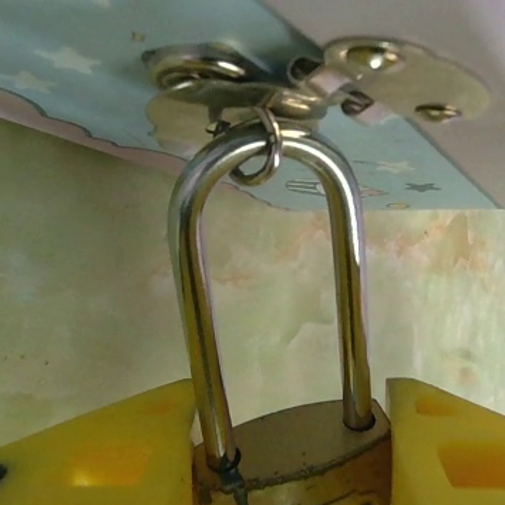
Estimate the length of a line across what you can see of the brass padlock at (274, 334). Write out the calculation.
True span ≈ 2.4 cm
Opposite edges: (188, 344), (362, 325)
Span in pixels = sqrt((362 - 188)^2 + (344 - 325)^2) = 175 px
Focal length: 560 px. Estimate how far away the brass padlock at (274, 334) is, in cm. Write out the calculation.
Depth = focal length * true span / span in pixels = 560 * 2.4 / 175 = 7.7 cm
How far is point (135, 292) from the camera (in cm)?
11.2
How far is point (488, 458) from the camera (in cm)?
7.1
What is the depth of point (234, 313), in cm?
13.9
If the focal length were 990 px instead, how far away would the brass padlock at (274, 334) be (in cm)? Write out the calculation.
Depth = focal length * true span / span in pixels = 990 * 2.4 / 175 = 13.6 cm
